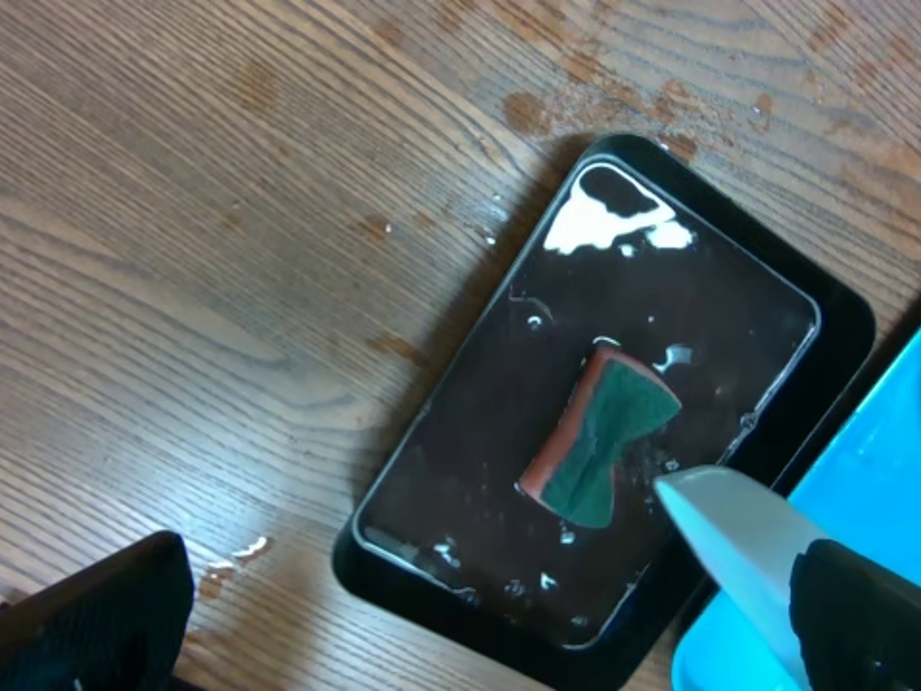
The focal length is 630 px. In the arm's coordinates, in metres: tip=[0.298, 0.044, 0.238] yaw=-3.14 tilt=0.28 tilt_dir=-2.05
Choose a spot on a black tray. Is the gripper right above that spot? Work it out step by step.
Black tray: pixel (451, 423)
Going straight down, the gripper lands at: (431, 314)
Gap right in the picture ≈ 0.011 m
Gap up in the picture ≈ -0.060 m
Picture right, in the arm's axes = (cos(yaw), sin(yaw)) = (cos(-3.14), sin(-3.14)) = (-1.000, -0.002)
Picture up, in the arm's axes = (-sin(yaw), cos(yaw)) = (0.002, -1.000)
Move = gap right × picture right + gap up × picture up = 0.011 × (-1.000, -0.002) + (-0.060) × (0.002, -1.000) = (-0.011, 0.060) m
Goal = tip + move = (0.298, 0.044) + (-0.011, 0.060) = (0.287, 0.104) m
Distance to move = √((-0.011)² + 0.060²) = 0.061 m
Lined up (within 0.02 m)? 0.061 ≥ 0.02, so no
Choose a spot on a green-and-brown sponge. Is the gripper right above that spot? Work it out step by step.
Green-and-brown sponge: pixel (603, 442)
Going straight down, the gripper lands at: (431, 314)
Gap right in the picture ≈ 0.091 m
Gap up in the picture ≈ -0.066 m
Picture right, in the arm's axes = (cos(yaw), sin(yaw)) = (cos(-3.14), sin(-3.14)) = (-1.000, -0.002)
Picture up, in the arm's axes = (-sin(yaw), cos(yaw)) = (0.002, -1.000)
Move = gap right × picture right + gap up × picture up = 0.091 × (-1.000, -0.002) + (-0.066) × (0.002, -1.000) = (-0.091, 0.066) m
Goal = tip + move = (0.298, 0.044) + (-0.091, 0.066) = (0.207, 0.110) m
Distance to move = √((-0.091)² + 0.066²) = 0.112 m
Lined up (within 0.02 m)? 0.112 ≥ 0.02, so no
